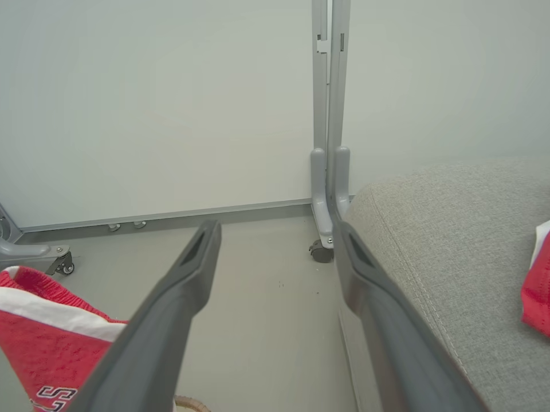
The estimated depth of the surface at (415, 88) from the camera is 67.1 cm.
In this image, the depth of the surface at (145, 323) is roughly 6.6 cm.
As for the surface at (50, 376) and the surface at (242, 230), the farther away is the surface at (242, 230).
The camera's distance to the surface at (125, 27) comes out to 57.0 cm.
Looking through the camera, the surface at (19, 234) is about 84.6 cm away.
The surface at (369, 129) sits 72.7 cm from the camera.
The distance of the surface at (50, 376) from the surface at (145, 323) is about 22.9 cm.
